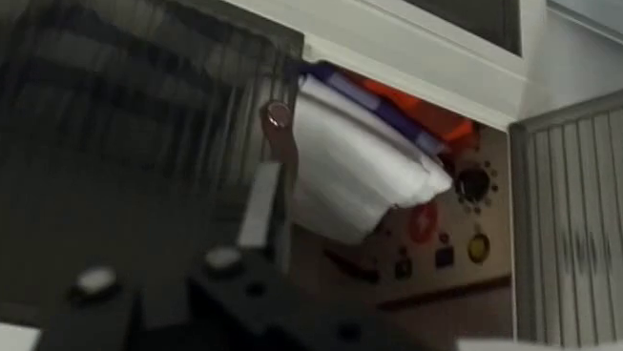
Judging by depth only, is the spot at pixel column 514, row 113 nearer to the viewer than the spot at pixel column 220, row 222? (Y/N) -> N.
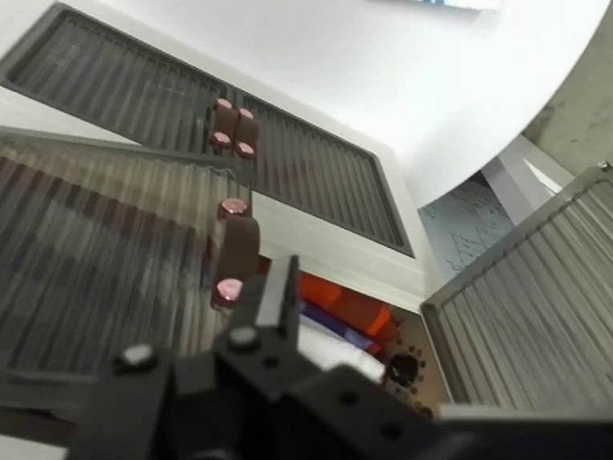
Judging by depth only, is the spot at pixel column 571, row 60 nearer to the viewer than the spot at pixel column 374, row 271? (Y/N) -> N.
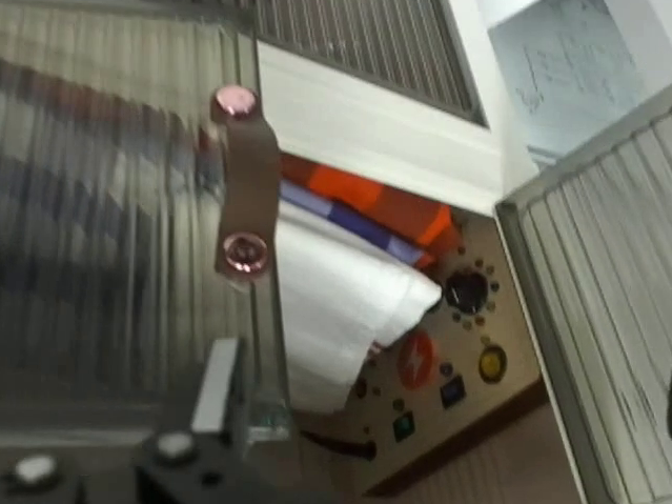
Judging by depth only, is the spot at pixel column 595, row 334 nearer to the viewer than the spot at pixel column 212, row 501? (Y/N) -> N.
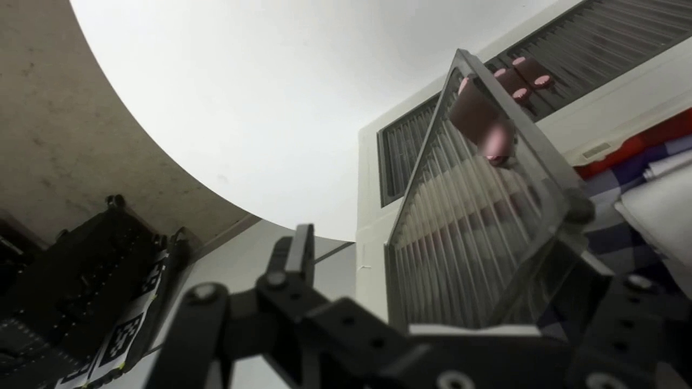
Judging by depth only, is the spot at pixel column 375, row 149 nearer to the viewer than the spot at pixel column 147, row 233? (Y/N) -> Y.
